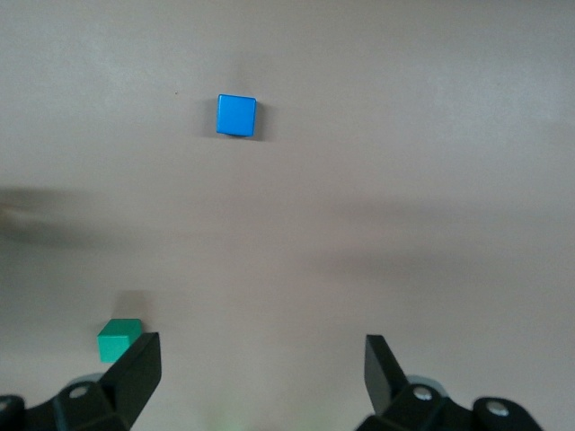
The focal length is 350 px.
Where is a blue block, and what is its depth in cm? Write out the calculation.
Pixel: (236, 109)
Edges: (234, 134), (238, 96)
Span in pixels = sqrt((238 - 234)**2 + (134 - 96)**2) = 38 px
Physical span ~ 5.0 cm
Depth = focal length * physical span / span in pixels = 350 * 5.0 / 38 = 46.1 cm
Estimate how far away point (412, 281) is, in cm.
59.1
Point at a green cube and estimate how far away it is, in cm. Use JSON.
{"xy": [120, 332], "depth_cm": 54.2}
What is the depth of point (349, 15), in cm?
48.0
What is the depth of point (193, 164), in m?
0.52
